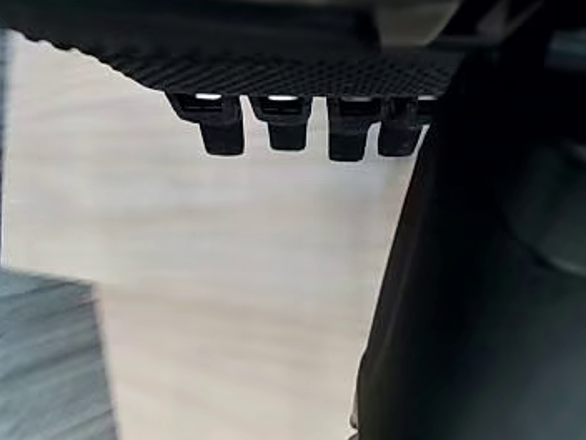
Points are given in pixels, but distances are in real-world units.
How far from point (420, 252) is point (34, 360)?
0.698 meters

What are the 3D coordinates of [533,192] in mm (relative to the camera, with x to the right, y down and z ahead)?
(22, -3, 45)

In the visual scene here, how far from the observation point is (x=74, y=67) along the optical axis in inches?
21.50

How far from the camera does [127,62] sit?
0.074 m

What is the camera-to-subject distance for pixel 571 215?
0.144 feet

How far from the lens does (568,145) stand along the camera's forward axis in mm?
43

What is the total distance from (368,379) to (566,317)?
0.030 meters

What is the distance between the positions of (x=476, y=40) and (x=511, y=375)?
0.120 ft

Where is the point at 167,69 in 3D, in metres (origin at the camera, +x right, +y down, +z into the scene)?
(-0.018, -0.022, 0.076)

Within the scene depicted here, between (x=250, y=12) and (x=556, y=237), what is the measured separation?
3.8cm

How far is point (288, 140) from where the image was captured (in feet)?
0.666

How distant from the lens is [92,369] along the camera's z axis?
69.9 cm

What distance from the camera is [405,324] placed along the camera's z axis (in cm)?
5.9

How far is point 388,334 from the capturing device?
0.209 feet

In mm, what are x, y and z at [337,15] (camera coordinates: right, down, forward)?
(5, -21, 53)

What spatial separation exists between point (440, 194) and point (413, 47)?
1.8 cm

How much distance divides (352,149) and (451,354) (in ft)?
0.410

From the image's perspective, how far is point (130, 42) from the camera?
0.063m
